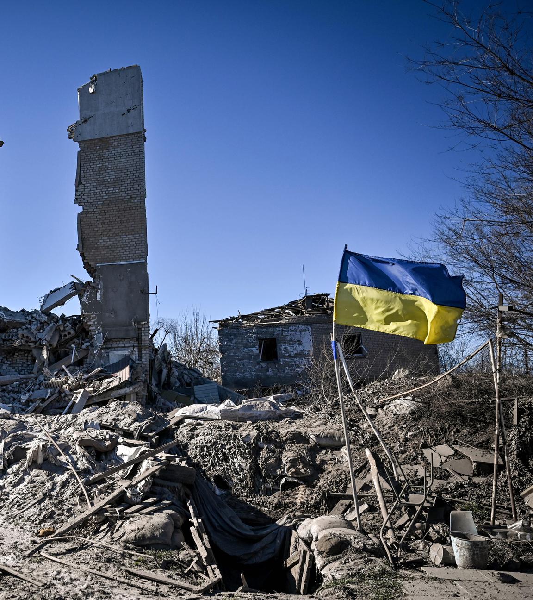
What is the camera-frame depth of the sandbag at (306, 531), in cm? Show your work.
Edges: (309, 518), (305, 541)
Actual span parallel to the image plane ≈ 34.5 cm
Span in pixels = √((309 - 305)² + (541 - 518)²) = 23 px
Focal length ≈ 490 px
Distance = focal length × actual span / span in pixels = 490 × 34.5 / 23 = 735.0 cm
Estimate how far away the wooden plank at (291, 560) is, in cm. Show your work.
Edges: (301, 549), (284, 567)
Actual span parallel to the image plane ≈ 32.8 cm
Span in pixels = √((301 - 284)² + (567 - 549)²) = 25 px
Distance = focal length × actual span / span in pixels = 490 × 32.8 / 25 = 642.9 cm
